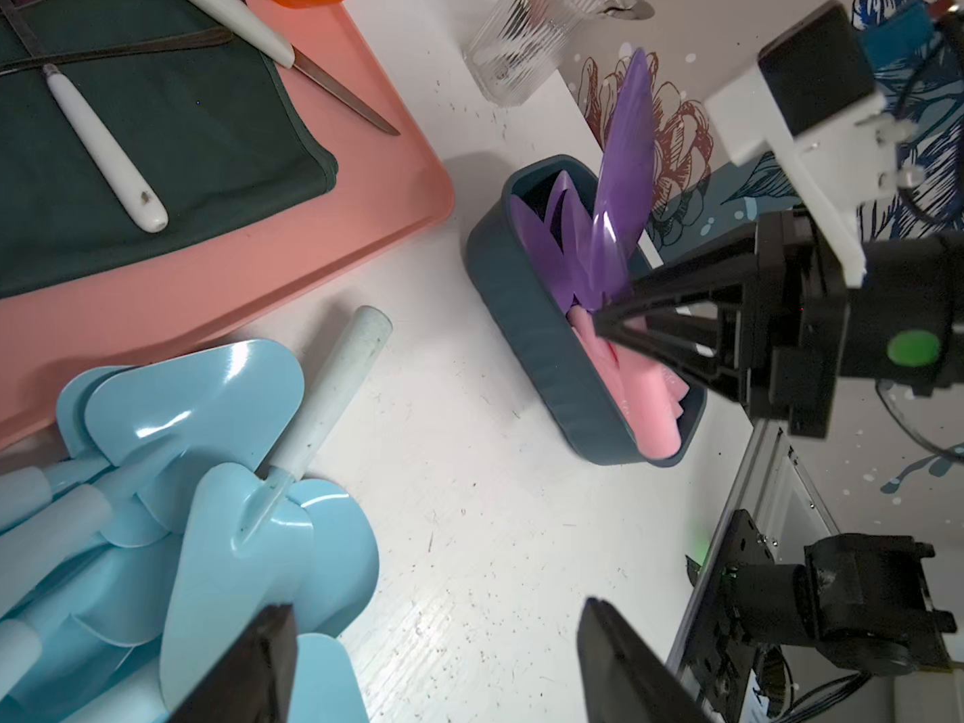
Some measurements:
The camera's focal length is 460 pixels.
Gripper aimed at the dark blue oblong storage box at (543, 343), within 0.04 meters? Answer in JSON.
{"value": false}
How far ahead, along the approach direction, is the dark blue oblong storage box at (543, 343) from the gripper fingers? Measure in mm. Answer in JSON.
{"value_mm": 251}
